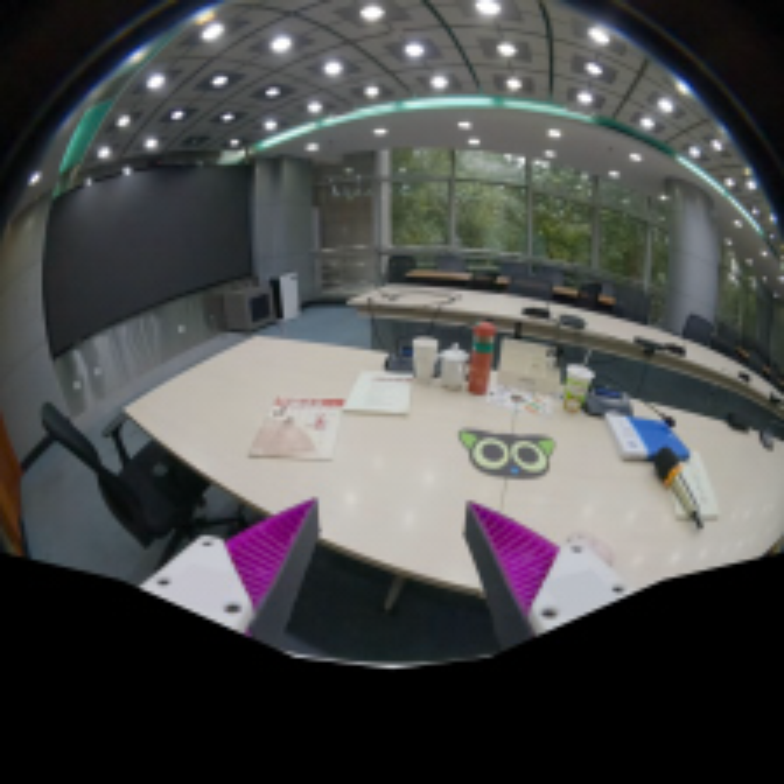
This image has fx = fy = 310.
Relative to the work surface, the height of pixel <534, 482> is 0.000 m.
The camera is 0.451 m above the work surface.
